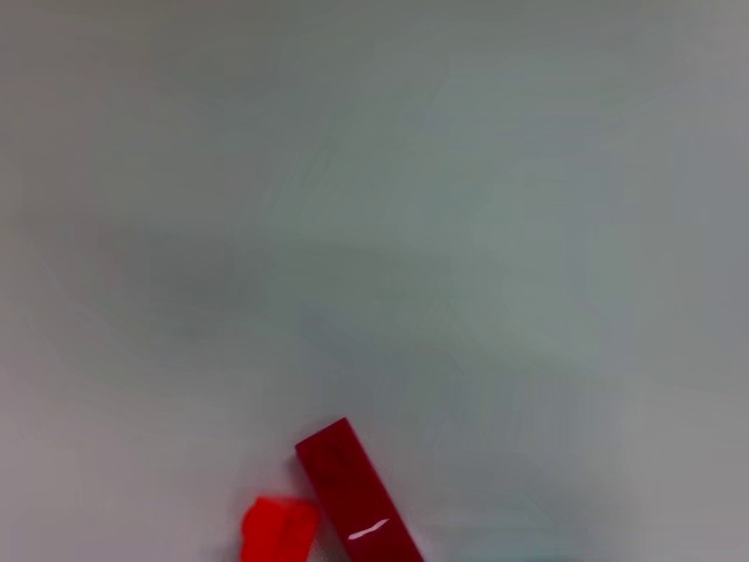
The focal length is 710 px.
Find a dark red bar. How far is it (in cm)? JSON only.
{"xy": [354, 493], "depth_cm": 17.7}
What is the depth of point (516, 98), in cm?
20.2
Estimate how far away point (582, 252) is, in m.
0.20
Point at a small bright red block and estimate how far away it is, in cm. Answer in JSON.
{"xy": [279, 530], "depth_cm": 17.2}
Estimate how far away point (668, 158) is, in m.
0.20
